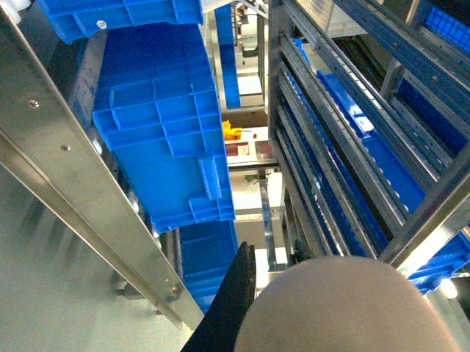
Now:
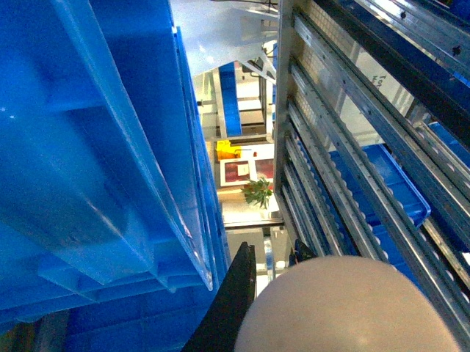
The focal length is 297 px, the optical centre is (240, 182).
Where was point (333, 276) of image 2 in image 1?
on the gripper
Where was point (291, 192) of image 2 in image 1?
[284, 132]
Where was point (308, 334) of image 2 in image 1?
on the gripper
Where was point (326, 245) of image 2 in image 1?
[316, 165]
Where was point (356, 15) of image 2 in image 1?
out of view
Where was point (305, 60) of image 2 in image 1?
out of view
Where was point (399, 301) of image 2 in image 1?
on the gripper
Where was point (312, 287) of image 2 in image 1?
on the gripper
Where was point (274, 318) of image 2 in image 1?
on the gripper
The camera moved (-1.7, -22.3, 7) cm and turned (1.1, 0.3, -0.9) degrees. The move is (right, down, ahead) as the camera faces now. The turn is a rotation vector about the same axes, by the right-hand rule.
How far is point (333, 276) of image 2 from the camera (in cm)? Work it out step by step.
In image 1: it moves with the camera, so can't triangulate
Estimated depth ≈ 7.3 cm
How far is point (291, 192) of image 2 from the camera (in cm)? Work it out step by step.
In image 1: (284, 132)
Lens distortion: small
With the camera's turn undone = (284, 132) rotated by (-1.1, -0.3, 0.9) degrees = (283, 139)
Parallax in y = 139 - 192 = -53 px
Pixels from centre = 139 - 182 = -43 px
Depth = (focal length × move down - pixels from centre × move ahead) / parallax = (297 × (-22.3) - (-43) × 7) / (-53) = (-6623.1 - (-301)) / (-53) = -6322.1 / (-53) = 119.3 cm
